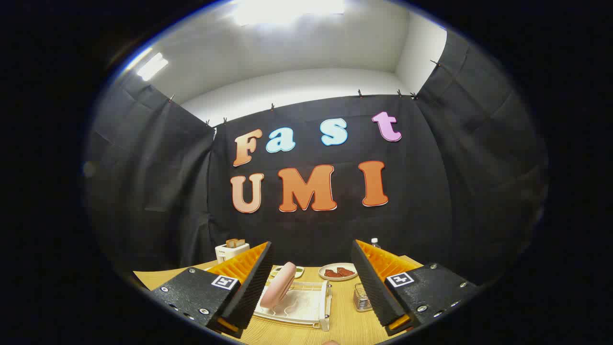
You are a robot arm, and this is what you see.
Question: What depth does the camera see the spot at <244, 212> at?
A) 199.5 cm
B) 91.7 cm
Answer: B

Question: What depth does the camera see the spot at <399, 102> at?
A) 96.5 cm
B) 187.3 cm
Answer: A

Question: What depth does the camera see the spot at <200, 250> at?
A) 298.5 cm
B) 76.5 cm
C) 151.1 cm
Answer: B

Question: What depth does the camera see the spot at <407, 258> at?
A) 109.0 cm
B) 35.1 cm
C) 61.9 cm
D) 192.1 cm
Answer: C

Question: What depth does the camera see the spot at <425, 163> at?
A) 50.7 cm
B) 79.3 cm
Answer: B

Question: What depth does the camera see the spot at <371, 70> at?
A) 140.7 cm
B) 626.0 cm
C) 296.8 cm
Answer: A

